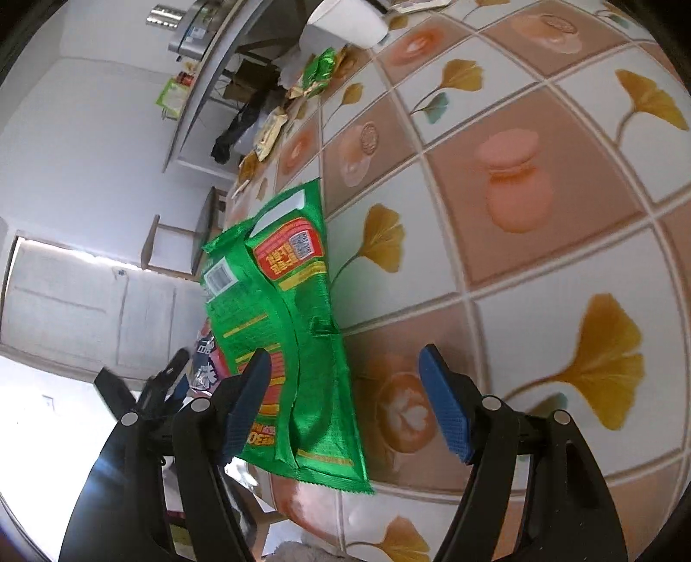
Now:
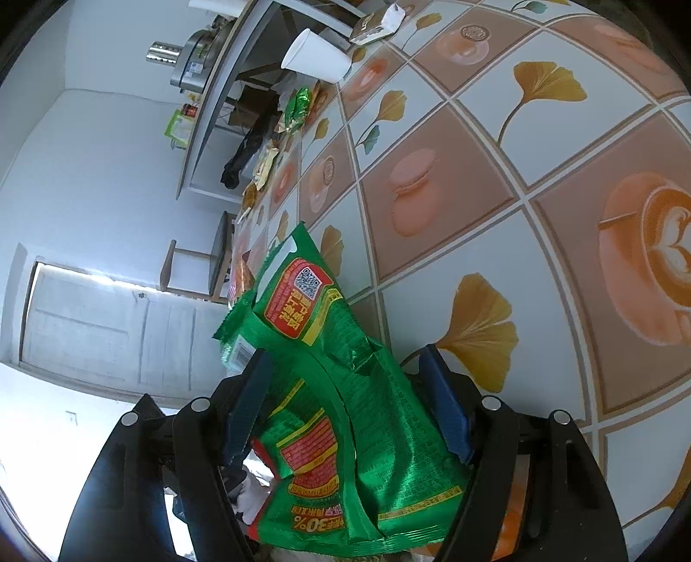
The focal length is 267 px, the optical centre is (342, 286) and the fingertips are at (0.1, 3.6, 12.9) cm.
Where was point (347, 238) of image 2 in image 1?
[410, 223]
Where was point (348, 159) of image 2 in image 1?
[401, 127]
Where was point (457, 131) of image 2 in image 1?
[564, 118]
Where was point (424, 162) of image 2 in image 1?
[527, 143]
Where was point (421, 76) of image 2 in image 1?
[498, 50]
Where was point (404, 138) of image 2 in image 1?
[488, 113]
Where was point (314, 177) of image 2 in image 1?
[346, 145]
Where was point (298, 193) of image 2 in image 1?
[321, 163]
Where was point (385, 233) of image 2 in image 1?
[477, 224]
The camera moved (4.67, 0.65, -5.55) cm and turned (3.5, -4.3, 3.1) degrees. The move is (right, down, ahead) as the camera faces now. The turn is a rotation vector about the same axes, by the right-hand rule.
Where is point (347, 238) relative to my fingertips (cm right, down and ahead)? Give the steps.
Same point in image 1: (410, 223)
Lens distortion: small
Corrected for the turn = (410, 223) rotated by (-3.5, 4.3, -3.1) degrees = (428, 235)
Disparity in x = 428 - 347 = 81 px
Pixels from centre = 428 - 342 = 86 px
Depth = (focal length * move right - pixels from centre * move ahead) / disparity = (267 * 4.67 - 86 * (-5.55)) / 81 = (1246.89 - (-477.3)) / 81 = 1724.19 / 81 = 21.3 cm
Right of the camera = (x - centre x) * depth / focal length = (347 - 342) * 21.3 / 267 = 0.4 cm
Down from the camera = (y - centre y) * depth / focal length = (238 - 286) * 21.3 / 267 = -3.8 cm
From the fingertips = (right, down, depth) - fingertips = (0.4, -3.8, 21.3) - (0.1, 3.6, 12.9) = (0.3, -7.4, 8.4) cm
Would the fingertips close on that exact spot? no
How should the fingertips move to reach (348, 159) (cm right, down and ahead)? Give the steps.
Same point in image 1: (401, 127)
Lens distortion: too large to triangulate
Depth: about 23.3 cm
Right of the camera: about 0.6 cm
Down from the camera: about -12.0 cm
From the fingertips = (right, down, depth) - fingertips = (0.6, -12.0, 23.3) - (0.1, 3.6, 12.9) = (0.5, -15.6, 10.4) cm
Would the fingertips close on that exact spot? no
